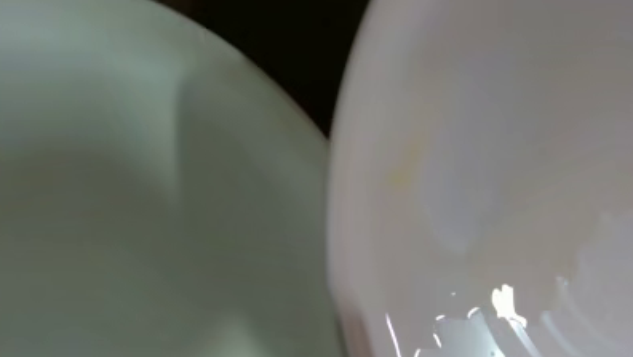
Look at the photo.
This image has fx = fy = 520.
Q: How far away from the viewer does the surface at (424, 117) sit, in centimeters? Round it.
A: 13
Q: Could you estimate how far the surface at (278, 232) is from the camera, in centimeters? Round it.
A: 13
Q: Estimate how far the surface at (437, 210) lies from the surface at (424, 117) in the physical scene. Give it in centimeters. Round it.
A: 2
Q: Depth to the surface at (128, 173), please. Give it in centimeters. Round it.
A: 13
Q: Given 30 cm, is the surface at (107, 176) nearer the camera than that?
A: yes
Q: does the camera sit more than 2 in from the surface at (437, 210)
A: yes
